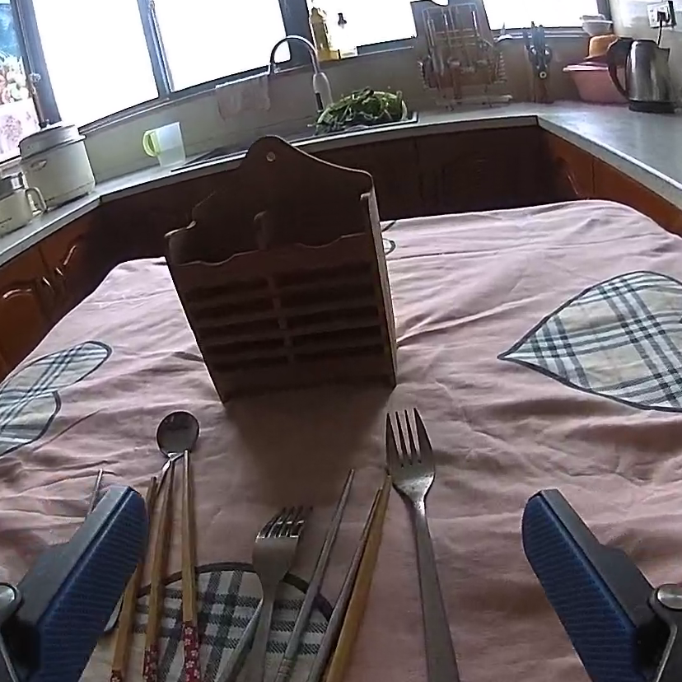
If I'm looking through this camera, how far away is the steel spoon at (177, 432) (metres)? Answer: Approximately 0.358 m.
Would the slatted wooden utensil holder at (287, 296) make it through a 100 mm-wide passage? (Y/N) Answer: N.
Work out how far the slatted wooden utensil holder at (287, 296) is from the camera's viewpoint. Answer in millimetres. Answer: Approximately 346 mm.
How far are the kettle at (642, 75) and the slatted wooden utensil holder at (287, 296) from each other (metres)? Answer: Approximately 1.411 m.
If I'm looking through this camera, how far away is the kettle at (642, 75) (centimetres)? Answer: Approximately 109.8 cm.
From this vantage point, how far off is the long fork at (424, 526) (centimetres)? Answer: Approximately 24.9 cm.
